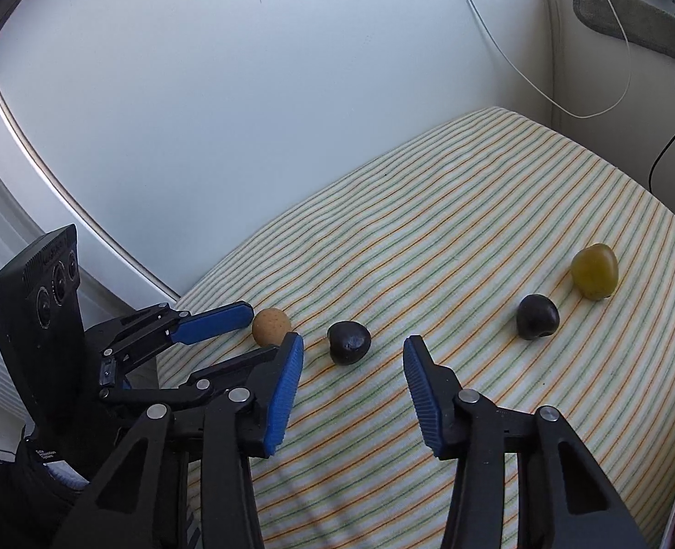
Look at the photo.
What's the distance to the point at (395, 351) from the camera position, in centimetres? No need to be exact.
15 centimetres

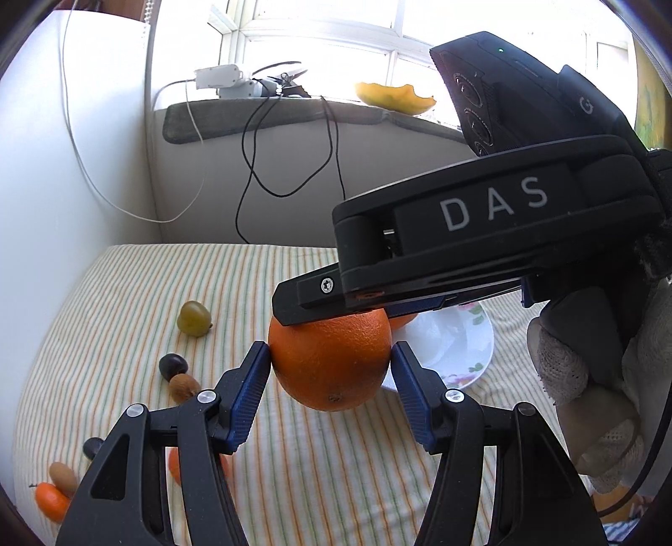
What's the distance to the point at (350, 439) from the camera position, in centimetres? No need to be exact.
16 centimetres

